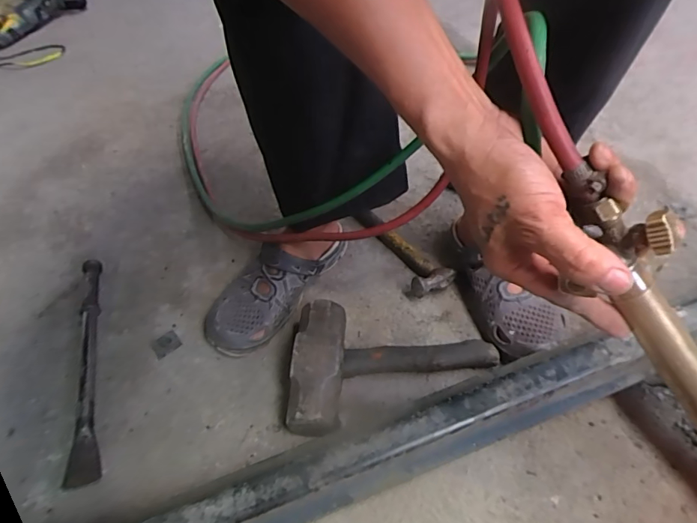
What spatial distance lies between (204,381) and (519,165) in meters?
0.485

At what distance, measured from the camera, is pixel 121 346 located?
614 mm

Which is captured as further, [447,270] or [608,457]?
[447,270]

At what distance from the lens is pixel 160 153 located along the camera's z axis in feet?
3.106

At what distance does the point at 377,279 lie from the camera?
0.657 metres

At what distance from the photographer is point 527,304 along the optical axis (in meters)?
0.553

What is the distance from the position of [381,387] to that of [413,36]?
0.411 meters

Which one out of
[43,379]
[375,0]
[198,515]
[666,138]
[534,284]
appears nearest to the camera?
[375,0]

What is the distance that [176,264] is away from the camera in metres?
0.714

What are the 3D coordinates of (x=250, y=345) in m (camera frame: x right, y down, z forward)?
(-0.131, 0.112, 0.577)

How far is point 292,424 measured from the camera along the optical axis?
0.477 metres

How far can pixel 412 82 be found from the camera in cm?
25.4

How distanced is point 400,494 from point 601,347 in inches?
10.56

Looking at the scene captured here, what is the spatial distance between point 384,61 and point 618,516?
0.479 metres

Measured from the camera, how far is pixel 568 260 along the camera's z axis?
9.34 inches

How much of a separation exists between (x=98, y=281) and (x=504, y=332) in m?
0.614

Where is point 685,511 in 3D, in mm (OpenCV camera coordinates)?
(336, 249, 430)

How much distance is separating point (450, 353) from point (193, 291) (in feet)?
1.316

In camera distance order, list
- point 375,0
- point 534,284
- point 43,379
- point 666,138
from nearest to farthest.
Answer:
point 375,0
point 534,284
point 43,379
point 666,138

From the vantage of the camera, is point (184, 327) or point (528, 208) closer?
point (528, 208)

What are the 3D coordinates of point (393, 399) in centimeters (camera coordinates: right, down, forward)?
(5.5, 16.8, 52.6)

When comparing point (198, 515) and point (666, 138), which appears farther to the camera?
point (666, 138)

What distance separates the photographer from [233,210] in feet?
2.557
